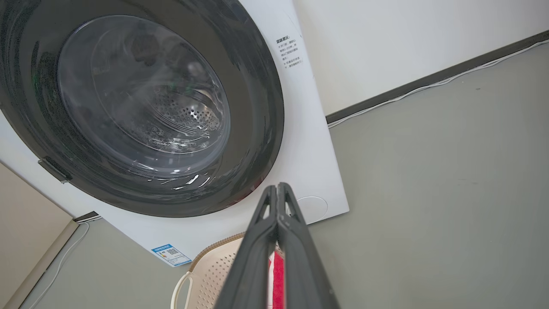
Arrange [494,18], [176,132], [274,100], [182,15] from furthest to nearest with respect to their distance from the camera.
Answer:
[494,18]
[176,132]
[274,100]
[182,15]

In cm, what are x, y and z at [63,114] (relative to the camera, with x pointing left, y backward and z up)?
(38.8, -37.5, 7.4)

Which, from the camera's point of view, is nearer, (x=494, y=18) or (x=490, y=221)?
(x=490, y=221)

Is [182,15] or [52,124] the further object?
[52,124]

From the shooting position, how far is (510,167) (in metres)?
0.485

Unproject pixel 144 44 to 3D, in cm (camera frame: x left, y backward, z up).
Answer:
(20.9, -33.7, 17.8)

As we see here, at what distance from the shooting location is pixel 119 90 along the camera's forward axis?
0.391m

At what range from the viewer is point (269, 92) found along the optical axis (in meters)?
0.345

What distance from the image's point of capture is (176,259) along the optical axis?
0.666 meters

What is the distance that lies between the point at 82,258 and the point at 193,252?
2.512 ft

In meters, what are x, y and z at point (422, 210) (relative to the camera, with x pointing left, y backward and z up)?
(-0.363, -0.508, -0.138)

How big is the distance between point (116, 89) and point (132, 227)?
0.374 m

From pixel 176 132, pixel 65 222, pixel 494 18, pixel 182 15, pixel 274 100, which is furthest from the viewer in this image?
pixel 65 222

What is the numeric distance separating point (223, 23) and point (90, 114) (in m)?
0.323

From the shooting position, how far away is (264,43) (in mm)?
311

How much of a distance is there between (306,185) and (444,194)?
344 mm

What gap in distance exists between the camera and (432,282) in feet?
1.310

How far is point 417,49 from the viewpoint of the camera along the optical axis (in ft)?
2.454

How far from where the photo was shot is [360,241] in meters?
0.518

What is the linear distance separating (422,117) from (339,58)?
356 millimetres

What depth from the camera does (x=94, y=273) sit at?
0.851m

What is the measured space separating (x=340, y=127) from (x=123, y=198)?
2.531 ft

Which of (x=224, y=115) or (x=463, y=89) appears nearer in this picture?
(x=224, y=115)
